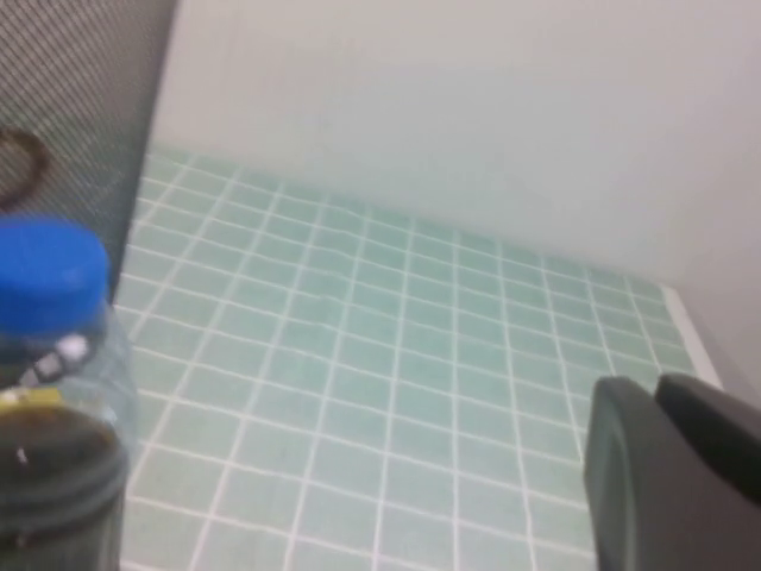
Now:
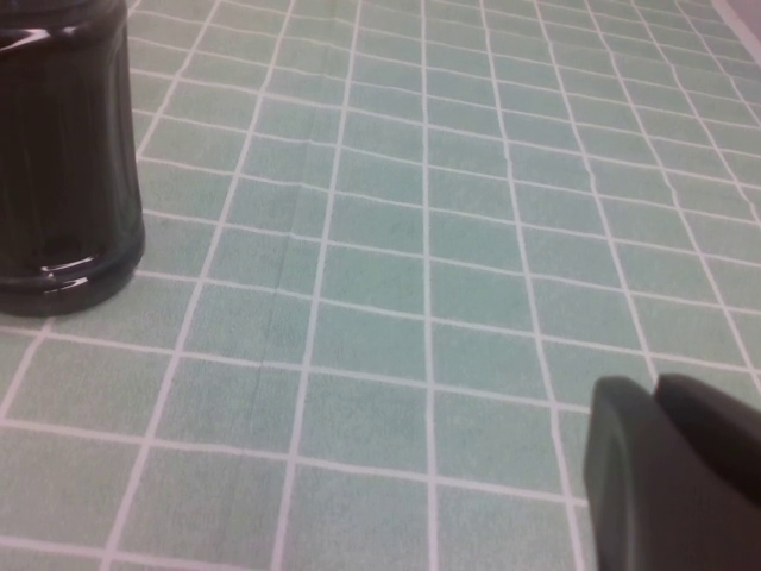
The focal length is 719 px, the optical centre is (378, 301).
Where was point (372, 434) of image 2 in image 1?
out of view
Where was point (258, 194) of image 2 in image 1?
[230, 543]
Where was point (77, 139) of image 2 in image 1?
out of view
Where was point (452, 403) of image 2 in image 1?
out of view
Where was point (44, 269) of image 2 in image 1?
out of view
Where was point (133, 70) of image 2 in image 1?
[139, 390]
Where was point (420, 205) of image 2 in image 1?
[375, 555]
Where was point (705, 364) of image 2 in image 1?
out of view
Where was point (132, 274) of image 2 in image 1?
out of view
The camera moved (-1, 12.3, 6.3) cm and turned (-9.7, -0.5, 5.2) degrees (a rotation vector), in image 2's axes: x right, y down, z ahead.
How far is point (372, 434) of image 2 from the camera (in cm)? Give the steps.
Match in image 1: out of view, so can't triangulate
Depth by eye ≈ 26.2 cm
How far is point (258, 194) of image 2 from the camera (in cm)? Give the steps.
Match in image 1: (230, 543)
Lens distortion: small
Without the rotation = (230, 543) rotated by (9.7, 0.5, -5.2) degrees = (259, 425)
Shift in y = 425 - 194 = 231 px
Pixels from centre = 425 - 301 = 124 px
Depth = (focal length * move down - pixels from centre * move ahead) / shift = (719 * 12.3 - 124 * 6.3) / 231 = (8843.7 - 781.2) / 231 = 8062.5 / 231 = 34.9 cm
